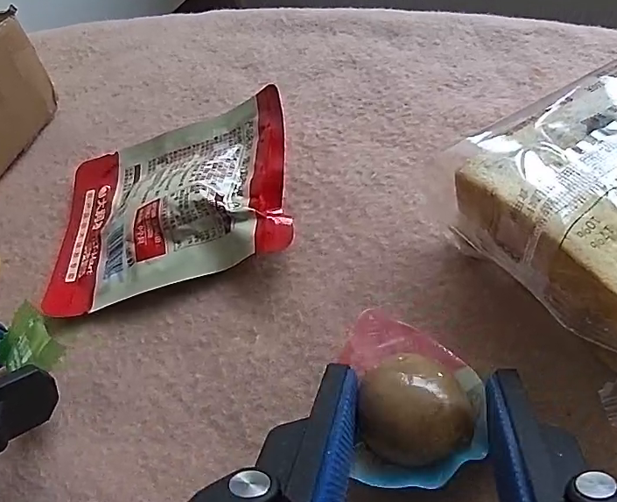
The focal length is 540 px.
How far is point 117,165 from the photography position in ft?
0.714

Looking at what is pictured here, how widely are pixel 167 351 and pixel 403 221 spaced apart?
0.084 m

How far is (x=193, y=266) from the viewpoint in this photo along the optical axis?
171mm

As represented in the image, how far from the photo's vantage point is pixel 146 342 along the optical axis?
0.537 ft

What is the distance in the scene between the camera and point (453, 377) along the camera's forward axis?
0.386 feet

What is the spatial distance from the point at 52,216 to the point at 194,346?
10.6cm

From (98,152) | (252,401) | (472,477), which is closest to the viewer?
(472,477)

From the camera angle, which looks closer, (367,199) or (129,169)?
(367,199)

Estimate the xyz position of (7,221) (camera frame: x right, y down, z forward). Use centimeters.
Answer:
(-14.3, -1.3, 22.5)

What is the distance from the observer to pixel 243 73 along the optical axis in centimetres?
24.3

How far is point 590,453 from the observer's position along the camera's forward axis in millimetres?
108

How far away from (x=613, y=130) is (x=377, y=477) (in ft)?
0.337

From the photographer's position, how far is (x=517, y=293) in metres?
0.140

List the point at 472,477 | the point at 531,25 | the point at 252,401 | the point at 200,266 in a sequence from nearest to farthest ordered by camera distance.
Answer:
the point at 472,477 → the point at 252,401 → the point at 200,266 → the point at 531,25

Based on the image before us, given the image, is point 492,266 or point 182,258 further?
point 182,258

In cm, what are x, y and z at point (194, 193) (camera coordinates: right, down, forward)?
(-3.8, -1.9, 17.5)

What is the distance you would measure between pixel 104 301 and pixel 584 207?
0.486 feet

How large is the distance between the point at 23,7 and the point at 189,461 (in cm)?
50.3

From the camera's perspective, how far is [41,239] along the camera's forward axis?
210 mm

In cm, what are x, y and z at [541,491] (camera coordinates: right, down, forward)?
(3.5, 3.9, 7.4)

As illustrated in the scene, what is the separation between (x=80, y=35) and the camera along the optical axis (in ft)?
1.087

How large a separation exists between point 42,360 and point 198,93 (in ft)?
0.460

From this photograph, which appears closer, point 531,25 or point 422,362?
point 422,362
